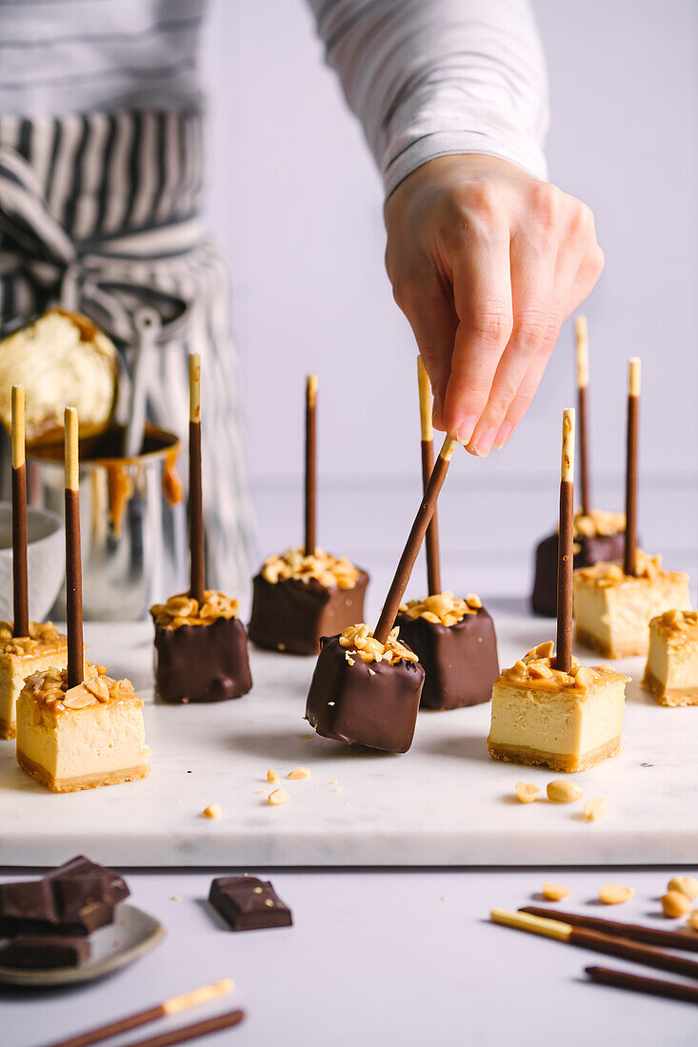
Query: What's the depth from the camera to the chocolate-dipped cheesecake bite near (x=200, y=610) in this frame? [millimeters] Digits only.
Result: 813
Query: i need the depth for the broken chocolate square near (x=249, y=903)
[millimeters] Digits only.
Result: 638
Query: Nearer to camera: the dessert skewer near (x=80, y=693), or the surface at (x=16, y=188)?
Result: dessert skewer near (x=80, y=693)
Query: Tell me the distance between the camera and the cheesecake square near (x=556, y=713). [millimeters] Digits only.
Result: 729
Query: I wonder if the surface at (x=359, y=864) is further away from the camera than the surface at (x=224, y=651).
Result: No.
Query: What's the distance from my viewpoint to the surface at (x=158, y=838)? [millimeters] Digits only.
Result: 677
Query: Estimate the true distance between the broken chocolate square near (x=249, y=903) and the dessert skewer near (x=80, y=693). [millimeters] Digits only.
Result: 117
